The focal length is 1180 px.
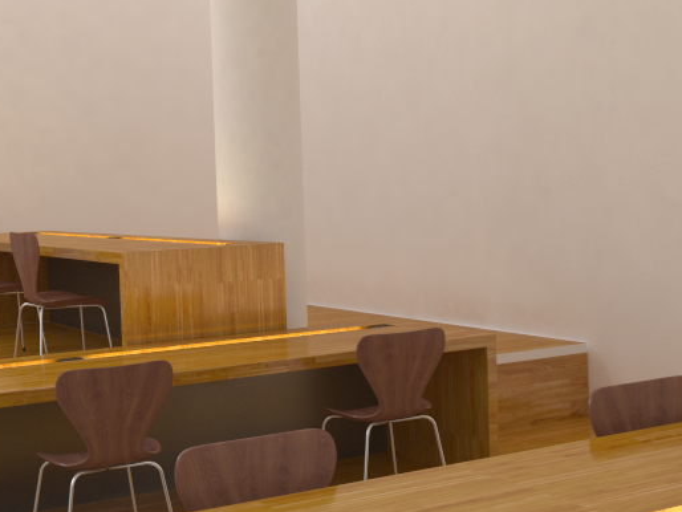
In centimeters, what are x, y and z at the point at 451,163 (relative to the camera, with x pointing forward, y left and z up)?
(699, -65, 55)

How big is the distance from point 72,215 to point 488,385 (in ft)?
14.7

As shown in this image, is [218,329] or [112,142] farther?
[112,142]

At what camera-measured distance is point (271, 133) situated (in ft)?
18.4

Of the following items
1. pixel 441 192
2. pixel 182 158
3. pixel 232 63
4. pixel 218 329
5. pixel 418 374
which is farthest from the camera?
pixel 182 158

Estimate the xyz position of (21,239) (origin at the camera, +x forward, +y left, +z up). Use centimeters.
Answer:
(513, 141, 7)

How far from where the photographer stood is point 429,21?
279 inches

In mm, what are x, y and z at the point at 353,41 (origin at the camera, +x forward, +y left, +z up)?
(7785, -82, 1421)

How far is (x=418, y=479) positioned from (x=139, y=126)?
654 centimetres

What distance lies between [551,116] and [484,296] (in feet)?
3.78

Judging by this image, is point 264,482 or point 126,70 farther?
point 126,70

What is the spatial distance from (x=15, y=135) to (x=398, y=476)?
627cm

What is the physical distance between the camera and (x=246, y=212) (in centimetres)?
561

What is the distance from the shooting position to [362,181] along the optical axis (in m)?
7.79

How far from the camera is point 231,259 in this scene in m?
5.03

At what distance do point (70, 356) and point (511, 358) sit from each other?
232 cm

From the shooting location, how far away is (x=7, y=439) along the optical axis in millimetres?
4466

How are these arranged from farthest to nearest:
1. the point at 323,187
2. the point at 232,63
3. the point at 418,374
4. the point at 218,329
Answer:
the point at 323,187 > the point at 232,63 > the point at 218,329 > the point at 418,374

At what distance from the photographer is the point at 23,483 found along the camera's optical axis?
14.8 ft

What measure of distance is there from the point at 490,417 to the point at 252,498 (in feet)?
7.97

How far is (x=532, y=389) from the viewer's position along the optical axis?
595 centimetres

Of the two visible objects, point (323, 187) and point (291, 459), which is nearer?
point (291, 459)

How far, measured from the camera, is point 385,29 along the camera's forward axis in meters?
7.47
